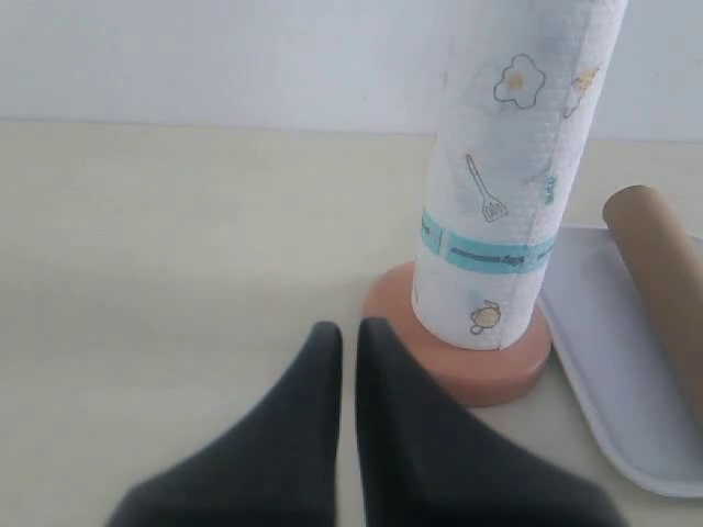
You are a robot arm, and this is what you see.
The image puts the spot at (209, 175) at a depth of 22.6 in.
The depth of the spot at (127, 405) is 12.7 in.
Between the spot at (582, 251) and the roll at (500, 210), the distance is 9.9 in.
